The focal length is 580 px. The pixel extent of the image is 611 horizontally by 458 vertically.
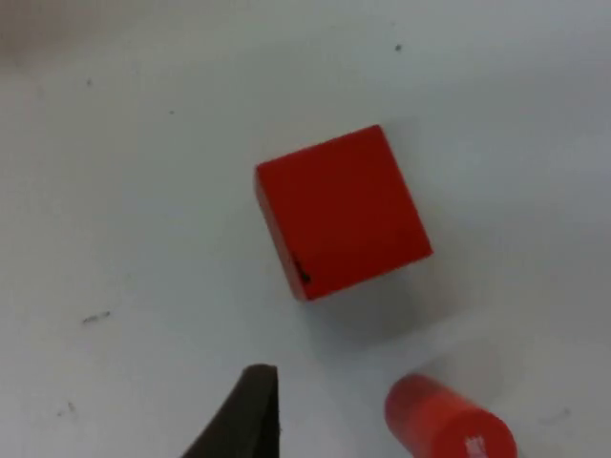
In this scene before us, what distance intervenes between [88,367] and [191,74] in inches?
5.07

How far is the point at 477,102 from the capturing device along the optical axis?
0.875ft

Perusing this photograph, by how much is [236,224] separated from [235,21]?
3.51 inches

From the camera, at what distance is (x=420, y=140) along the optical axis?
0.857ft

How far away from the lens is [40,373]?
23.1 cm

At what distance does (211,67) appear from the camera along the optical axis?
0.25 m

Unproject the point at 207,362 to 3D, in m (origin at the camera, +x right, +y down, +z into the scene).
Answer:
(-0.040, 0.048, 0.240)

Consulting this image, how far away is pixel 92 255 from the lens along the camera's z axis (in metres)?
0.24

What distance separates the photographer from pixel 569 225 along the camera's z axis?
267 mm

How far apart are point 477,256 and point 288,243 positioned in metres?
0.10

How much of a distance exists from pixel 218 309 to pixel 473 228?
4.64 inches

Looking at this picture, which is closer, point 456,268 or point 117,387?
point 117,387

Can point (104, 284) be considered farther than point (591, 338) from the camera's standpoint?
No

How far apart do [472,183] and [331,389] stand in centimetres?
11.1

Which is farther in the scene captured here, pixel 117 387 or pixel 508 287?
pixel 508 287

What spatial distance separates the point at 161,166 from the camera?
0.24 m

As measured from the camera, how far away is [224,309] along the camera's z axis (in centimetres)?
24.3

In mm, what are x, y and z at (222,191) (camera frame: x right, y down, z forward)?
(-35, -23, 247)

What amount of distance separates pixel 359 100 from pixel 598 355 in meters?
0.16

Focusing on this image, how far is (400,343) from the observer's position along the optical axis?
251mm

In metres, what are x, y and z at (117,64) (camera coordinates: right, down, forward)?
(-0.078, -0.076, 0.246)
